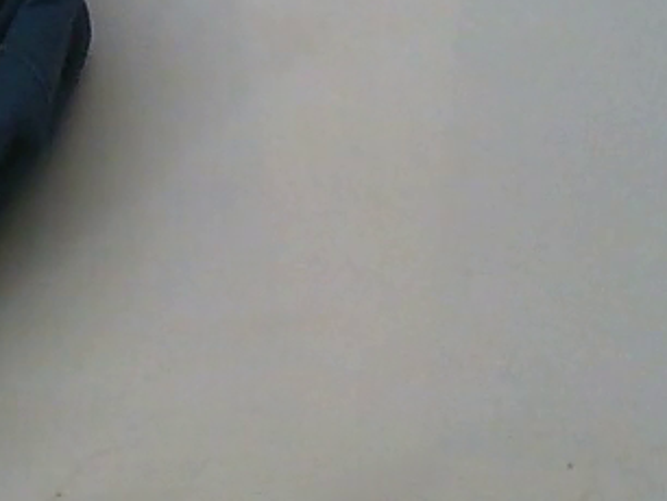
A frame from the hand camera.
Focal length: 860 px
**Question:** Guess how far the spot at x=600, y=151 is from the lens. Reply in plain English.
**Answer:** In this image, the depth of the spot at x=600, y=151 is roughly 22.1 cm.

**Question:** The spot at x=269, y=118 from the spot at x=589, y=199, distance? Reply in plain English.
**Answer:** The real-world distance between the spot at x=269, y=118 and the spot at x=589, y=199 is approximately 8.3 cm.

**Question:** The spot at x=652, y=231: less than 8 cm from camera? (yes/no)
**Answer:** no

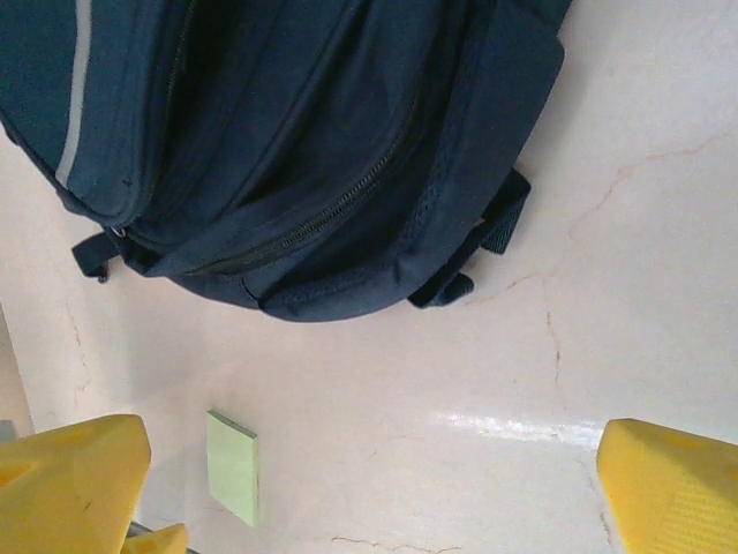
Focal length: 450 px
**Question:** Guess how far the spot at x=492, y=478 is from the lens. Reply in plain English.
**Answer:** In this image, the depth of the spot at x=492, y=478 is roughly 21.4 cm.

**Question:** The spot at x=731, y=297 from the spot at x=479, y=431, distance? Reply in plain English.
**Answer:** The real-world distance between the spot at x=731, y=297 and the spot at x=479, y=431 is approximately 11.4 cm.

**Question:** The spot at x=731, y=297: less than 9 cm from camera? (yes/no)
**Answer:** no

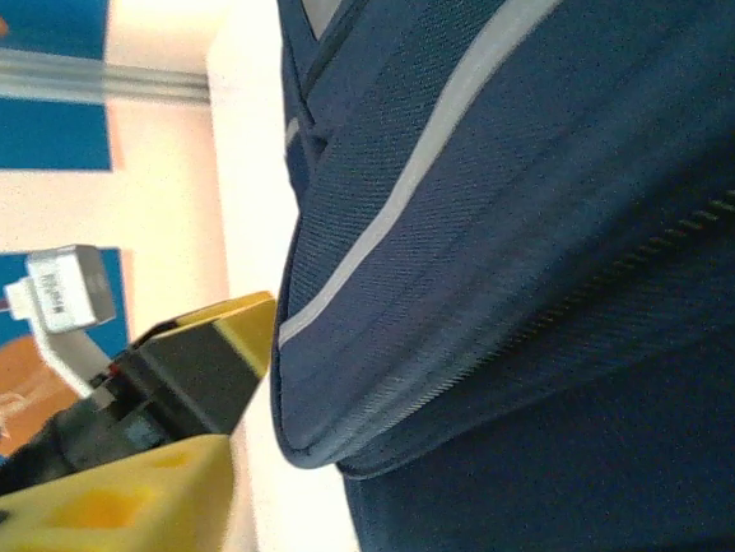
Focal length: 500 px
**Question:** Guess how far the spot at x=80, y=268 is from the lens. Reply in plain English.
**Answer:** In this image, the depth of the spot at x=80, y=268 is roughly 25.3 cm.

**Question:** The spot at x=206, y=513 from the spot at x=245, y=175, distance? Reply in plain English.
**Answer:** The real-world distance between the spot at x=206, y=513 and the spot at x=245, y=175 is approximately 54.3 cm.

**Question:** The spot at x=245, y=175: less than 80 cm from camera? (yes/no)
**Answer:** yes

